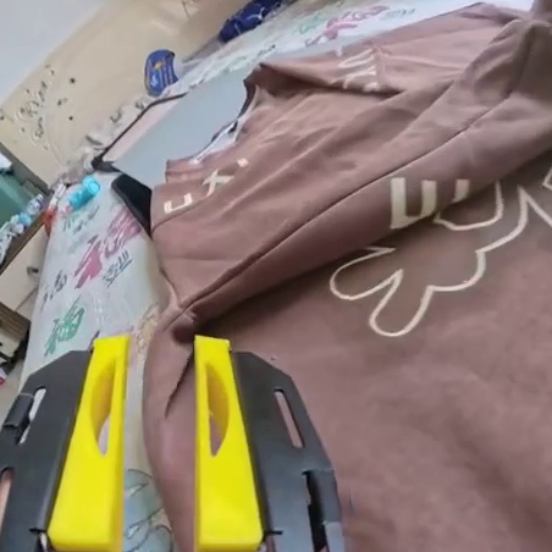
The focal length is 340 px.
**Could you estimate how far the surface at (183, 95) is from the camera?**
roughly 1291 mm

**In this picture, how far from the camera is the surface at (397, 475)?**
roughly 147 mm

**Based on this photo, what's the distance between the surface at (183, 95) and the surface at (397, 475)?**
roughly 1470 mm

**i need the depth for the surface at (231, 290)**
roughly 252 mm

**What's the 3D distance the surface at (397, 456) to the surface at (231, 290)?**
roughly 156 mm

